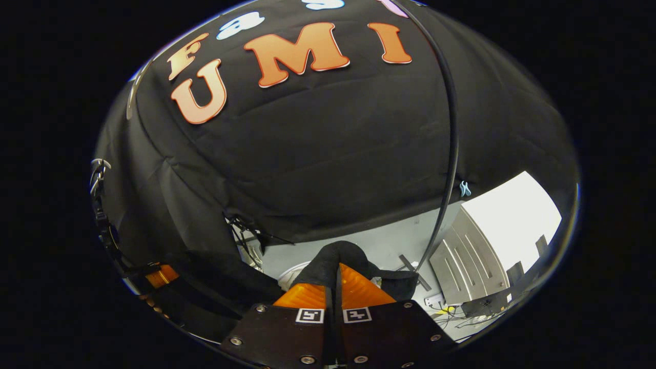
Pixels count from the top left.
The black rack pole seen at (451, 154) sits 27.5 centimeters from the camera.
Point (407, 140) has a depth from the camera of 74.9 centimeters.
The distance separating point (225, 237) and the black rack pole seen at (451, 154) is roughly 113.5 centimeters.
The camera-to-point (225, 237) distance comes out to 81.7 centimeters.
